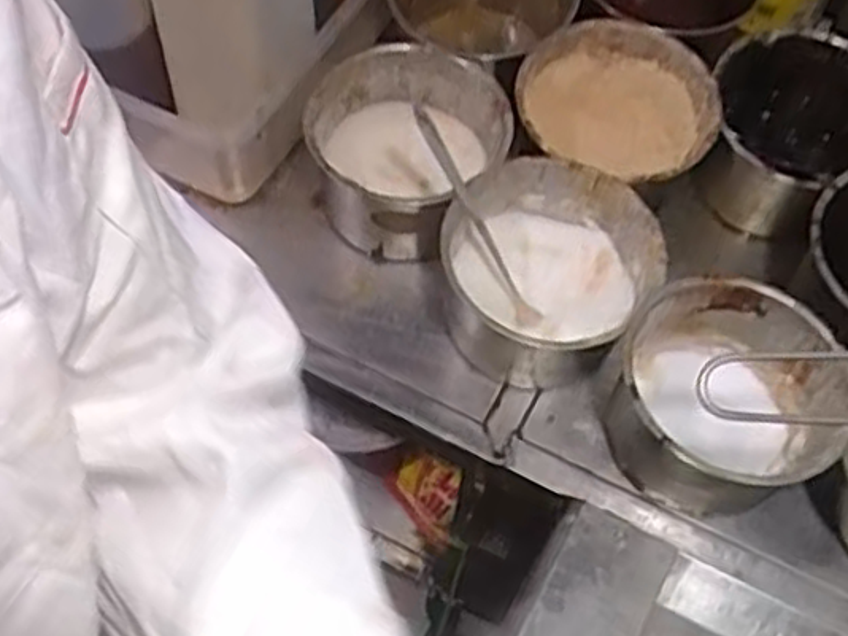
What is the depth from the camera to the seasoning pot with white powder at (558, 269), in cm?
70.3
